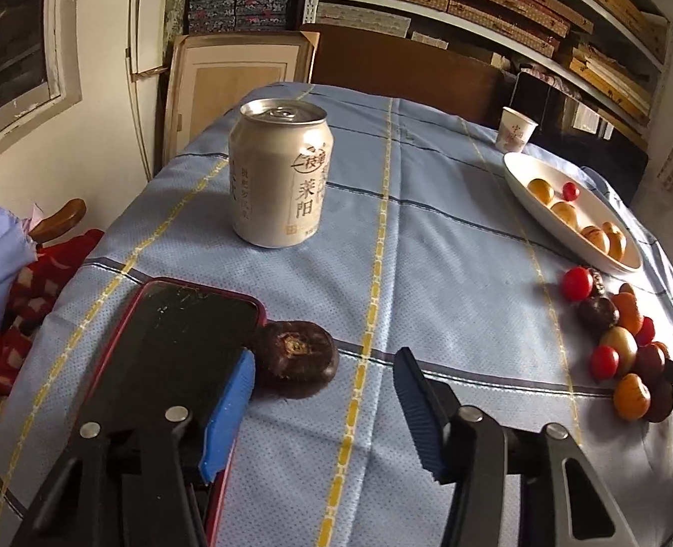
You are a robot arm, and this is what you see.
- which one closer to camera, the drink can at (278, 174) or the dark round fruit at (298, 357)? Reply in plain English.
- Of the drink can at (278, 174) and the dark round fruit at (298, 357), the shallower in depth is the dark round fruit.
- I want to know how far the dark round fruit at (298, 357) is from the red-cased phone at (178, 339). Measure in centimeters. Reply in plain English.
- The distance of the dark round fruit at (298, 357) from the red-cased phone at (178, 339) is about 6.7 centimeters.
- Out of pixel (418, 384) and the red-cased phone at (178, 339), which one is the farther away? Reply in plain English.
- From the camera's viewpoint, the farther of pixel (418, 384) and the red-cased phone at (178, 339) is the red-cased phone at (178, 339).
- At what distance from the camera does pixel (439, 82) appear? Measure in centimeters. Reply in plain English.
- In this image, the depth of pixel (439, 82) is roughly 108.1 centimeters.
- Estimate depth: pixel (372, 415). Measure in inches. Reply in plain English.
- Seen from the camera, pixel (372, 415) lies at a depth of 5.5 inches.
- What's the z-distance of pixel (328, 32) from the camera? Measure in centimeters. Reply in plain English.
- From the lens, pixel (328, 32) is about 100.2 centimeters away.
